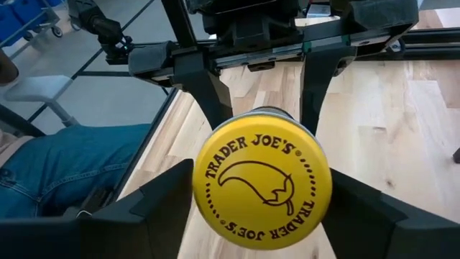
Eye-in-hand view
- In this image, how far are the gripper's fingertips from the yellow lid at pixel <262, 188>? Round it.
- The yellow lid at pixel <262, 188> is 3 centimeters away.
